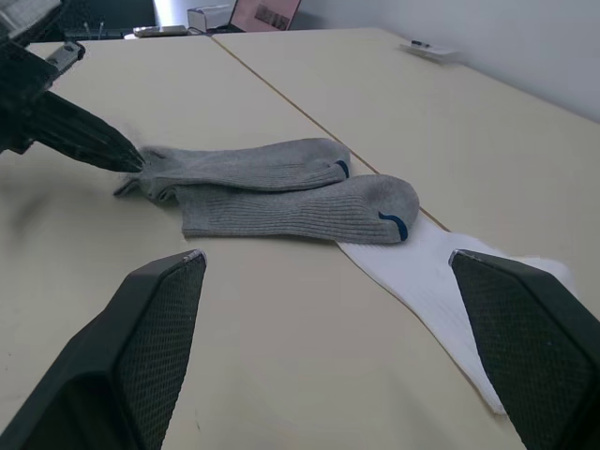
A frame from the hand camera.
With the spot at (581, 352) set to zero depth, the spot at (415, 292) sits at 18 cm.
The distance between the lens and the spot at (377, 326) is 21 cm.
The spot at (497, 306) sits 8 cm from the camera.
Of the spot at (273, 180) and the spot at (16, 97), the one with the larger depth is the spot at (273, 180).
The camera is separated from the spot at (592, 128) by 50 cm.
The real-world distance between the spot at (16, 97) and the spot at (497, 306) is approximately 27 cm.
